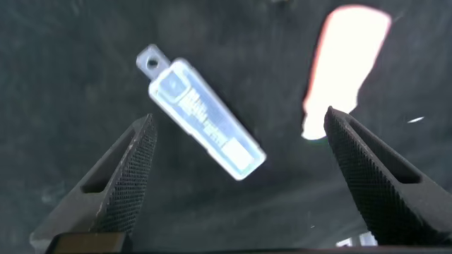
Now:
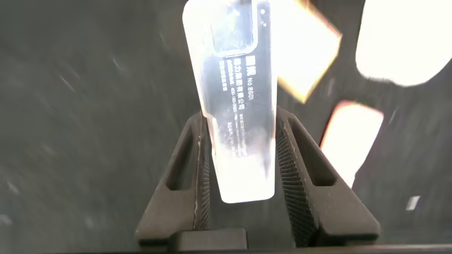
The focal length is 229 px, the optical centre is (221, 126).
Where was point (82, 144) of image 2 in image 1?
out of view
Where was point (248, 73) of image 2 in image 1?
moved
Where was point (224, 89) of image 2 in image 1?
moved
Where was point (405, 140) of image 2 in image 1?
[412, 45]
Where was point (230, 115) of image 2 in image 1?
moved
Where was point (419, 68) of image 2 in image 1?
out of view
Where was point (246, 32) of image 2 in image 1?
moved
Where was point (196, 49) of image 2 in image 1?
moved
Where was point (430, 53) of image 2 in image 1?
out of view
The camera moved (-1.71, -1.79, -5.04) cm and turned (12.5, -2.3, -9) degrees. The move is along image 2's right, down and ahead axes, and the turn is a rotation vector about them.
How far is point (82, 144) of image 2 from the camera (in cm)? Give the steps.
Match in image 1: out of view, so can't triangulate
Depth by eye: about 20.5 cm
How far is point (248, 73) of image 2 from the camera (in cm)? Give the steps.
Match in image 1: it moved, so can't triangulate
Depth by eye: about 9.6 cm
